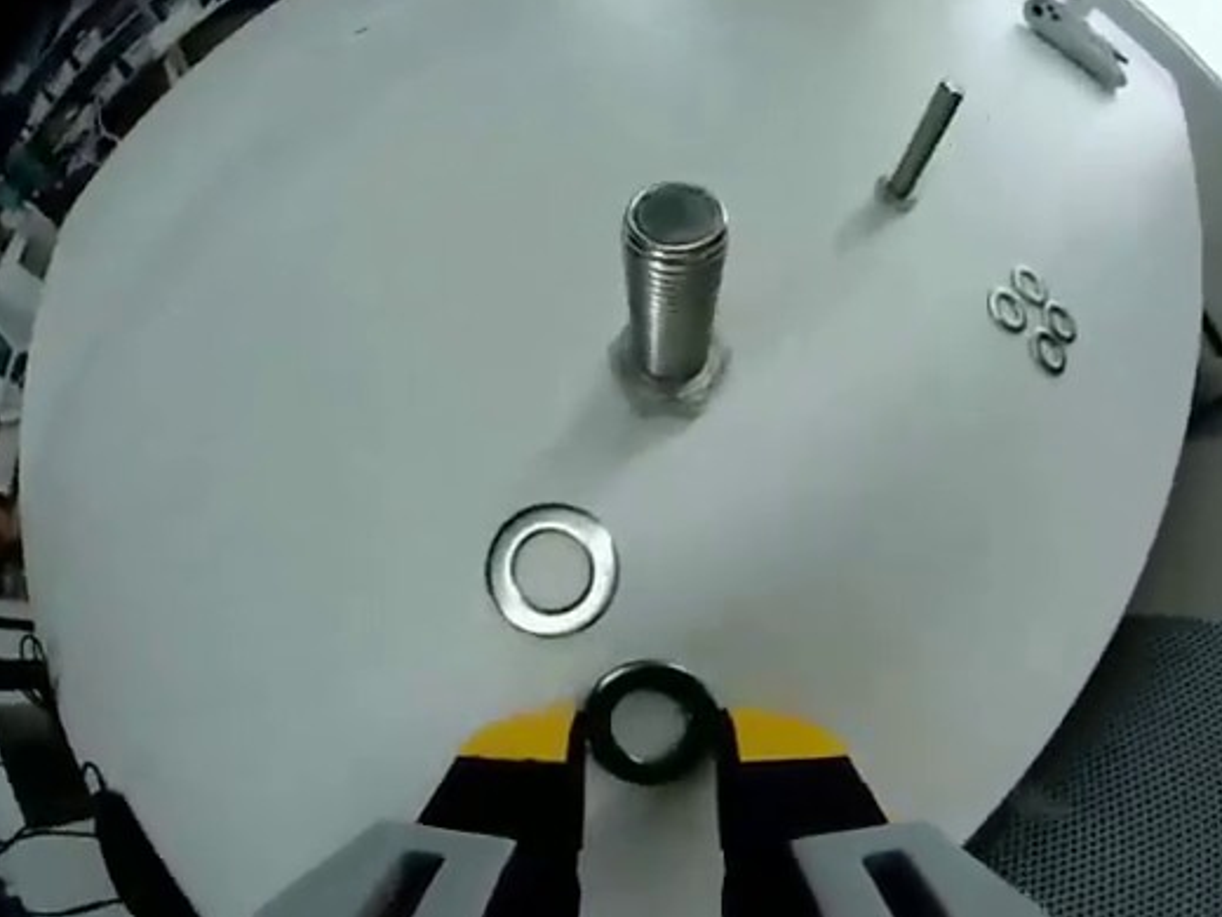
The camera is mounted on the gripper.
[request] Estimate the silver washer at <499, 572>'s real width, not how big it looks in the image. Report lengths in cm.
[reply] approx. 3.8 cm
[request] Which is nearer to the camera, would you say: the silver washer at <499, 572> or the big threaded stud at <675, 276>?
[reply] the big threaded stud
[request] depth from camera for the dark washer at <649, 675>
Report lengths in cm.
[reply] approx. 12.4 cm
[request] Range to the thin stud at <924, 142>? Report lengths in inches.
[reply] approx. 4.7 in
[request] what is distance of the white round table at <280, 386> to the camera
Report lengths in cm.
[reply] approx. 14.9 cm
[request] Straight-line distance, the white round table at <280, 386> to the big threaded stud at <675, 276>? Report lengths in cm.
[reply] approx. 15.8 cm
